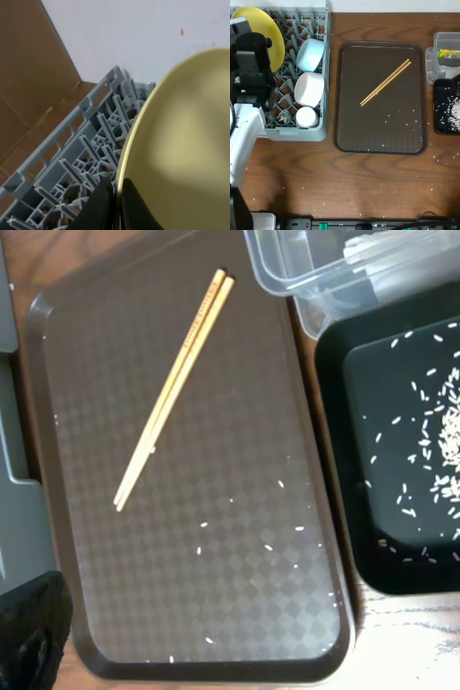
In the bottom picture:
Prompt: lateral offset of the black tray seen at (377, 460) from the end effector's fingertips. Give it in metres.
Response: Estimate: 0.080 metres to the right.

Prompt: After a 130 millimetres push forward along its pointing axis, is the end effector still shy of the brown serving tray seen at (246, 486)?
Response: yes

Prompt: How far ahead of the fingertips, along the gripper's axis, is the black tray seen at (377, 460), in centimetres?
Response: Still 21.1 centimetres.

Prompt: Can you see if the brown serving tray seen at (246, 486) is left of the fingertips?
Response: yes

